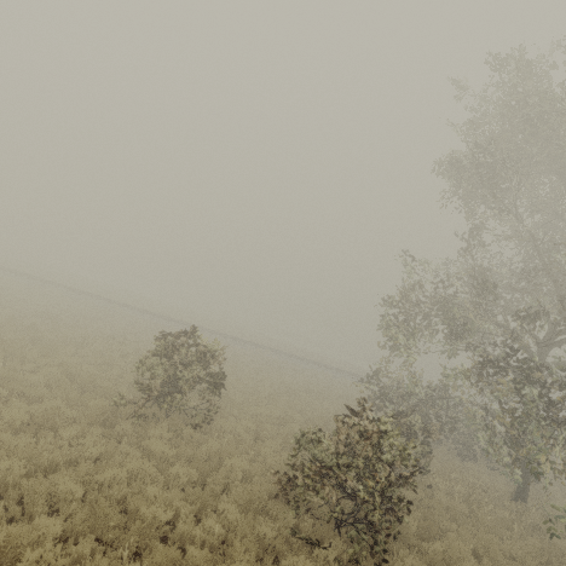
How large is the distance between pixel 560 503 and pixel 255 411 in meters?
14.4

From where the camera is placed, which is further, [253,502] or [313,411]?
[313,411]

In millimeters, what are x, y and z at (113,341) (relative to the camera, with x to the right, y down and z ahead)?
(-8357, 2886, 20220)

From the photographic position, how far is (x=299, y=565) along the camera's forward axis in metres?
7.16

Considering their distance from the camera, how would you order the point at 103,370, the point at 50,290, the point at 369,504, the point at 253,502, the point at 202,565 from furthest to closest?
the point at 50,290 → the point at 103,370 → the point at 253,502 → the point at 369,504 → the point at 202,565

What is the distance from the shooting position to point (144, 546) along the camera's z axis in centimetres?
693

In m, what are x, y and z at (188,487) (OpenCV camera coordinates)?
(-2.08, 4.60, 9.15)

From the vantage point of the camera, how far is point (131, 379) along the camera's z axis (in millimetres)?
15771

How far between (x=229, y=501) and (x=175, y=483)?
4.59ft

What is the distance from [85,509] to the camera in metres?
7.21

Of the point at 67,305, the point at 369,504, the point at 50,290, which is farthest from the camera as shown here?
the point at 50,290

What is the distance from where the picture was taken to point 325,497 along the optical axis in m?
8.68

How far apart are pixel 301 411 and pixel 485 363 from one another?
962cm

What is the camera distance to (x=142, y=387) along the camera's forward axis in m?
12.1

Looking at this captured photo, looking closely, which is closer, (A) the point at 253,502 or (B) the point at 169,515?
(B) the point at 169,515

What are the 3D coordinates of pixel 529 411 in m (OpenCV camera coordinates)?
(6.77, 3.52, 10.25)

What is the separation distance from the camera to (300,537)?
8440 mm

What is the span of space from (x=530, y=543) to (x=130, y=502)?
11.8 meters

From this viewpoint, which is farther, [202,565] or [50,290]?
[50,290]

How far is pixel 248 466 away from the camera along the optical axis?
37.1 feet

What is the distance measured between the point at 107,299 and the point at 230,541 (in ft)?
113

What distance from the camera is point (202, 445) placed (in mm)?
11633

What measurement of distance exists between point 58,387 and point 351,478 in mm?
8859
